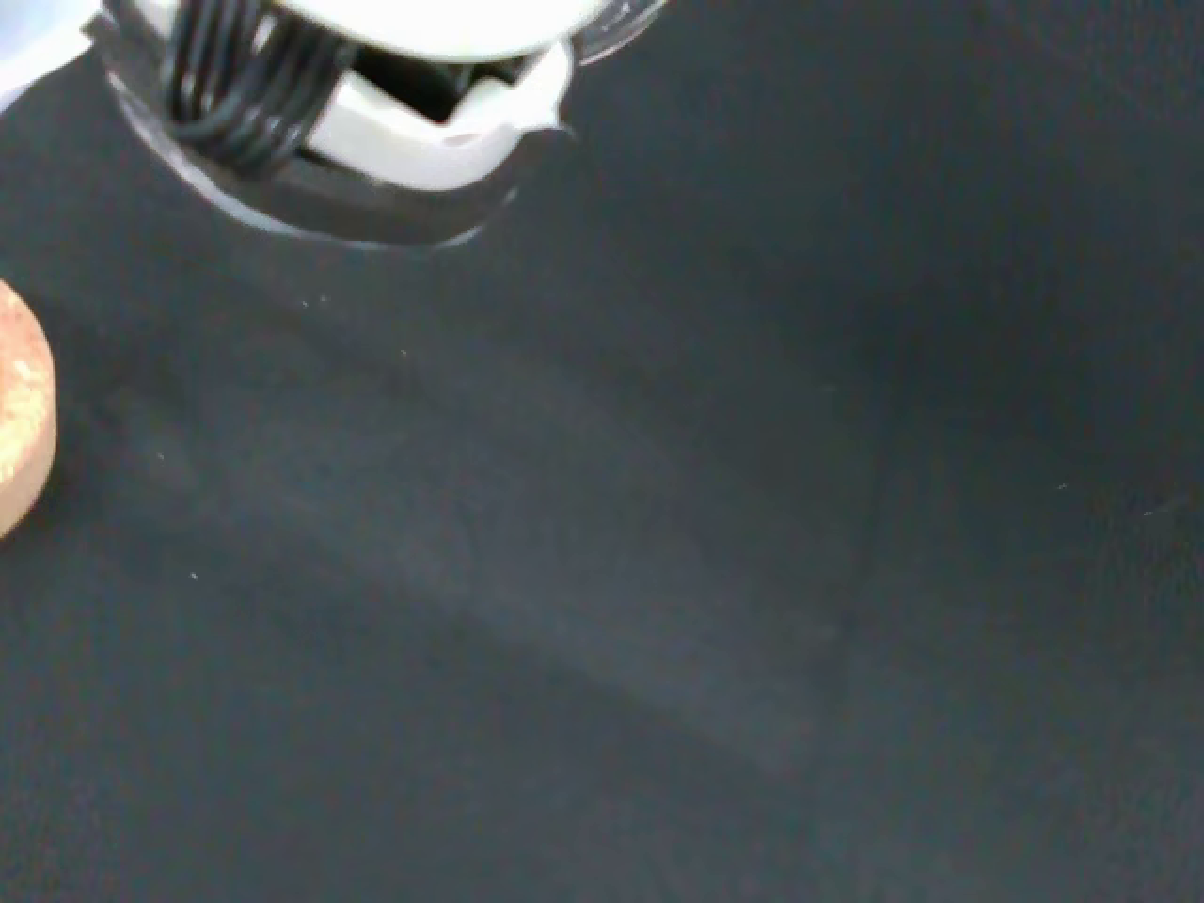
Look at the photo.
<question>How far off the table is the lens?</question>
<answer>It's 30.3 centimeters up.</answer>
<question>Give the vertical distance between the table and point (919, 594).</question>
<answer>It's 0.0 centimeters up.</answer>
